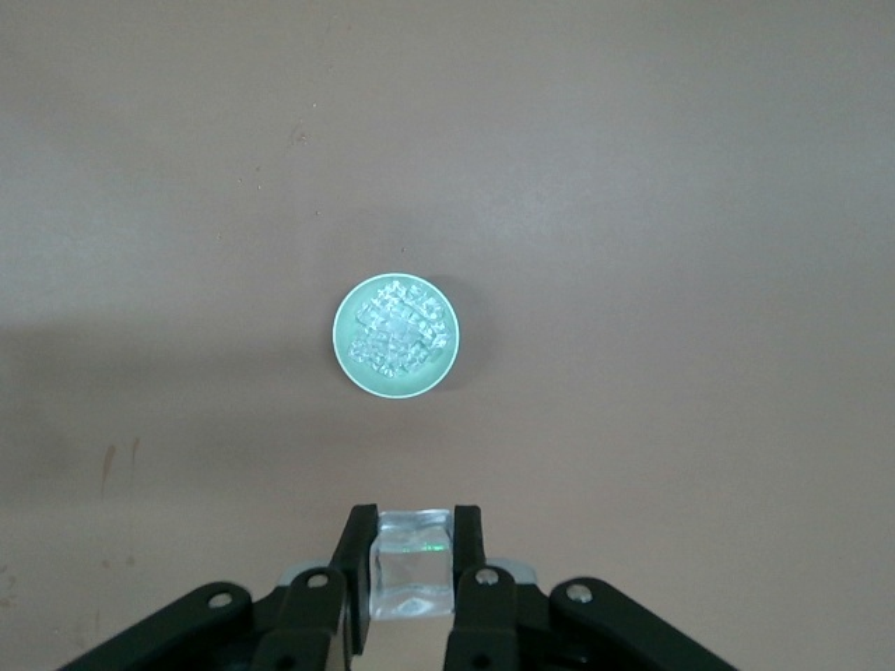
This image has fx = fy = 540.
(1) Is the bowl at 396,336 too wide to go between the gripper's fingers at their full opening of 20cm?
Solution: no
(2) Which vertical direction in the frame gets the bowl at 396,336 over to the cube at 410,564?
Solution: down
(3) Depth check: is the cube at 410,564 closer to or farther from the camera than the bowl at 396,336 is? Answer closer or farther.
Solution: closer
